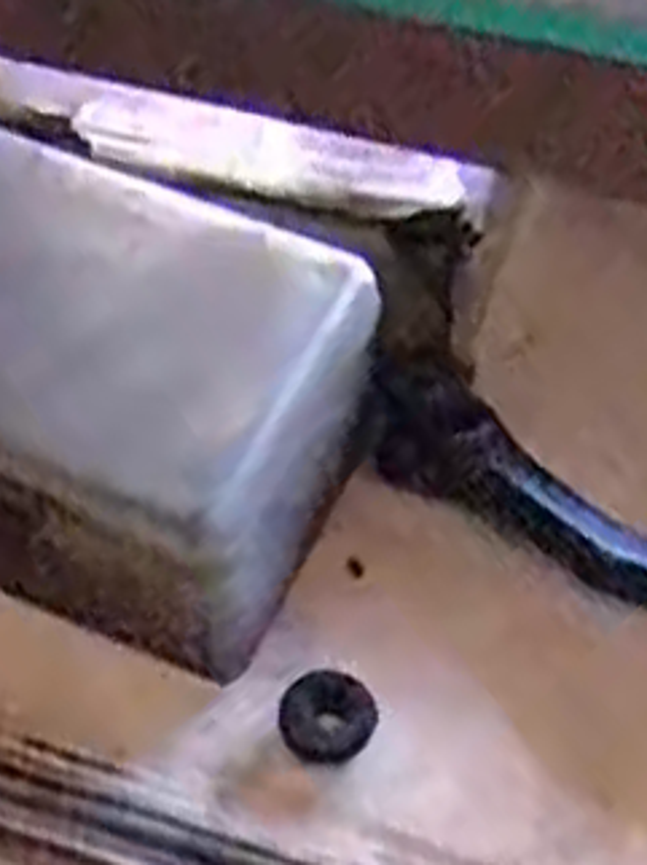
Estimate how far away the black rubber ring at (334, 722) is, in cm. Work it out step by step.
Edges: (277, 714), (379, 714)
True span ≈ 2.2 cm
Apparent span = 379 − 277 = 102 px
Focal length ≈ 1640 px
Depth = focal length × true span ÷ apparent span = 1640 × 2.2 ÷ 102 = 35.4 cm
